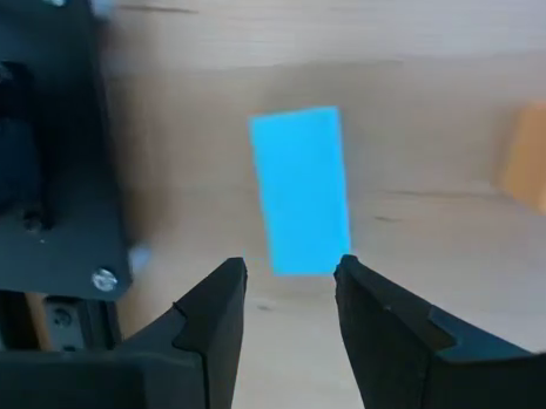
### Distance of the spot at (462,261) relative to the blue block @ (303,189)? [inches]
2.8 in or so.

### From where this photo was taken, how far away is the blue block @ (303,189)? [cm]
The blue block @ (303,189) sits about 13.6 cm away.

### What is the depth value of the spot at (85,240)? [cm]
Approximately 15.1 cm.

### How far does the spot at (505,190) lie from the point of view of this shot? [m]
The spot at (505,190) sits about 0.142 m away.

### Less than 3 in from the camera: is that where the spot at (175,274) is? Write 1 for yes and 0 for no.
0

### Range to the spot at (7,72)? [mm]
Depth: 126 mm.

